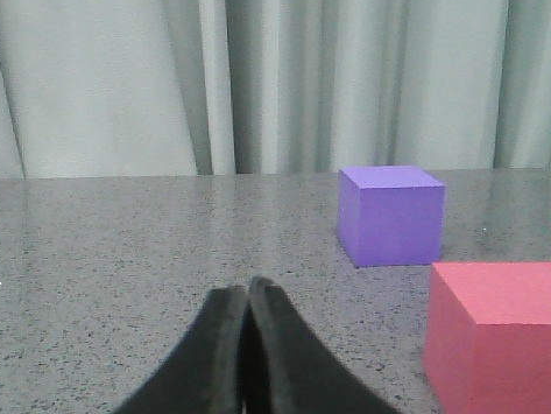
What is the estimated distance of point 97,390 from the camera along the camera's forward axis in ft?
0.91

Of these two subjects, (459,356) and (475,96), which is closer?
(459,356)

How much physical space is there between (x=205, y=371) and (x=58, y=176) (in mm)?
626

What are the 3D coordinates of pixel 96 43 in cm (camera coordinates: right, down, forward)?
(-19.5, -17.7, 60.9)

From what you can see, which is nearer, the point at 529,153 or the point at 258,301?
the point at 258,301

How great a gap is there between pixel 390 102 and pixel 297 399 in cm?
65.5

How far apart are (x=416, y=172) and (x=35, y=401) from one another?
12.07 inches

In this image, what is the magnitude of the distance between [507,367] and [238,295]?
16.4cm

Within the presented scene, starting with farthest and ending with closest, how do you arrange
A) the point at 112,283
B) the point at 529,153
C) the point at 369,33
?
the point at 529,153, the point at 369,33, the point at 112,283

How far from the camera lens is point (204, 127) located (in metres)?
0.67

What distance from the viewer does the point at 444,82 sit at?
66.7 centimetres

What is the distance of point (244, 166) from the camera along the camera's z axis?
0.69 metres

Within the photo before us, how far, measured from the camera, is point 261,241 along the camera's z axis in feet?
1.53

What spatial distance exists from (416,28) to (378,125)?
0.12 metres

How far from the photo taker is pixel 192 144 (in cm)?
67.0

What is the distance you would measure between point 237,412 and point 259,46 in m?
0.59

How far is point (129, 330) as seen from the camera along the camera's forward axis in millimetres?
331

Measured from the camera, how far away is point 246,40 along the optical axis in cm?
64.0

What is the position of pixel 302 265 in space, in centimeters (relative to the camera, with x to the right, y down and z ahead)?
(1.9, 4.3, 42.1)

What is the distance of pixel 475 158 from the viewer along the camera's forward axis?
0.69 meters

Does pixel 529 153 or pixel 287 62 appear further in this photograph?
pixel 529 153

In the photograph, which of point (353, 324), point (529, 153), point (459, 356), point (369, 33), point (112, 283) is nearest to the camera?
point (459, 356)

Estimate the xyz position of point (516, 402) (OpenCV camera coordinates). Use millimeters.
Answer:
(97, 79, 239)
